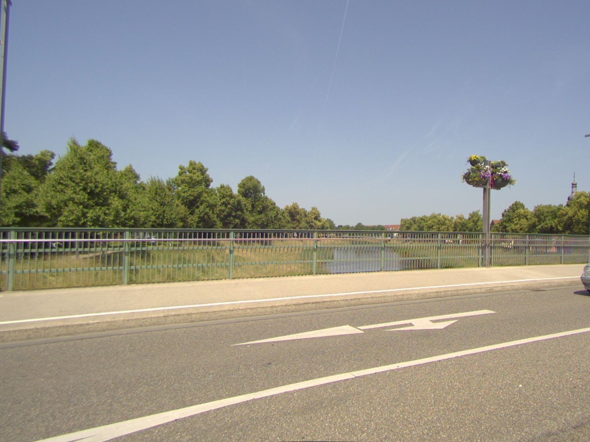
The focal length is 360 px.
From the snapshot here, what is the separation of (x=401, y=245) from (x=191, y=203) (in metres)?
60.6

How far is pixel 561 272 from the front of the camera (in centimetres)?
1156

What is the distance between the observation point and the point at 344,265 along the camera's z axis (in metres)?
11.2

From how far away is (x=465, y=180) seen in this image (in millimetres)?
13458

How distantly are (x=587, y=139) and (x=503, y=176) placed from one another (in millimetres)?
7273

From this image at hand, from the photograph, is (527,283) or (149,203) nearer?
(527,283)

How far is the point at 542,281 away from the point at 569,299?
8.53 ft

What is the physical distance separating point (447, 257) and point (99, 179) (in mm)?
24310

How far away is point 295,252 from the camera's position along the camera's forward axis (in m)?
10.6

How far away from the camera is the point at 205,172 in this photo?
75912 mm

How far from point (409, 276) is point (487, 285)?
2.00 m

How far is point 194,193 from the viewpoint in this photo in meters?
67.1

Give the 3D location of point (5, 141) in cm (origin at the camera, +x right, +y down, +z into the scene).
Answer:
(-2810, -740, 3751)

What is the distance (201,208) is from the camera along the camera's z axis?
67.0m

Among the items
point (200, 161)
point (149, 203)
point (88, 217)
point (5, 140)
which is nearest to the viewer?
point (88, 217)

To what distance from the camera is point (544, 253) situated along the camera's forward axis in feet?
50.1

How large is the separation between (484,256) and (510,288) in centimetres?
468

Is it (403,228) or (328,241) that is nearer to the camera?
(328,241)

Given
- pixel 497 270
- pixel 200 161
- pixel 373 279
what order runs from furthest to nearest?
pixel 200 161, pixel 497 270, pixel 373 279

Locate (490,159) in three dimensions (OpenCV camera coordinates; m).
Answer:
(7.83, -2.38, 14.07)

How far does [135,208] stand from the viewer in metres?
34.2

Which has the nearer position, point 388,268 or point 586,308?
point 586,308

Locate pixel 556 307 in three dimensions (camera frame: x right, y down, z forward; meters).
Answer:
(5.12, 1.62, 6.75)
